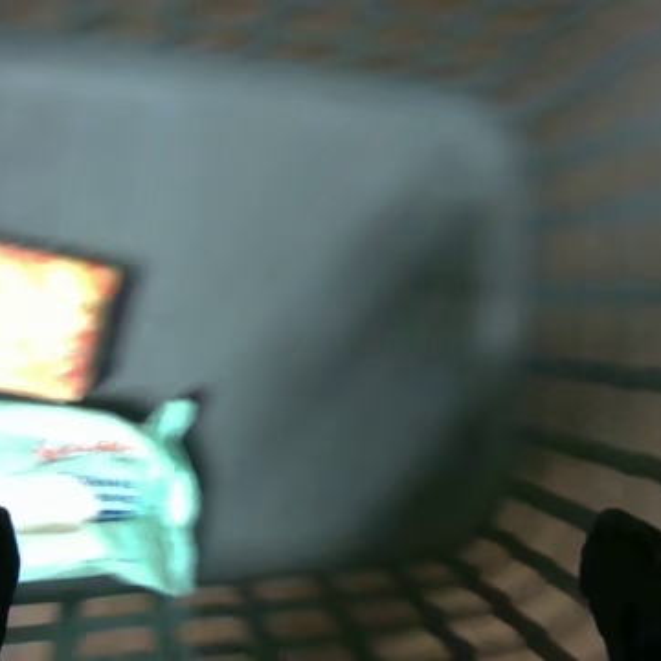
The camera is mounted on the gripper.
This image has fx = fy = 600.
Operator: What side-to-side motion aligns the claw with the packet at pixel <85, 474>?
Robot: 0.08 m left.
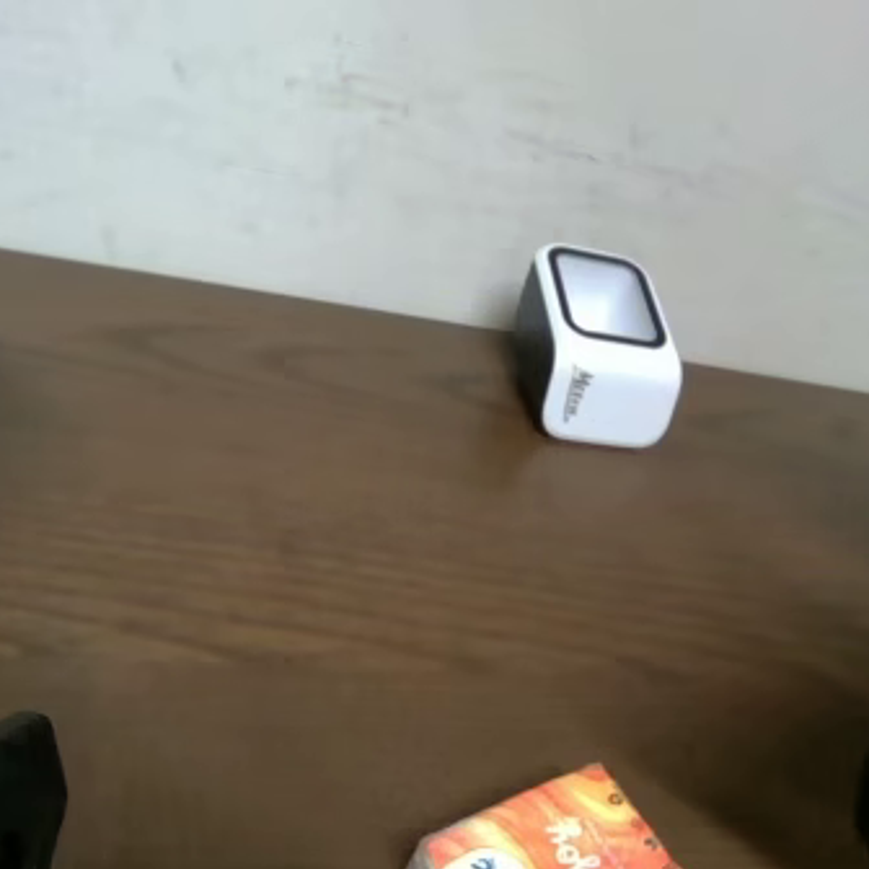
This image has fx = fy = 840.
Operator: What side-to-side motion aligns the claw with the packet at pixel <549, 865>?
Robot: 0.03 m right.
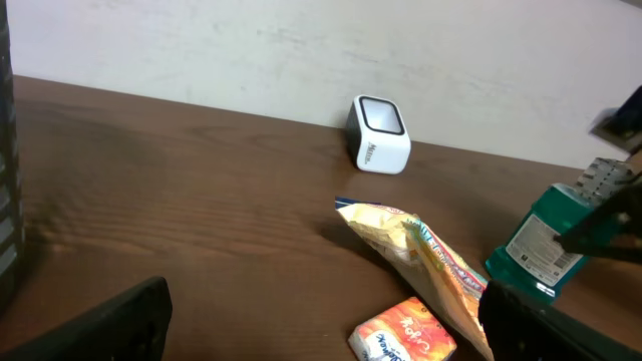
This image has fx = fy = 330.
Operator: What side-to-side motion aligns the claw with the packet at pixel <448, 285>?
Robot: 0.10 m right.
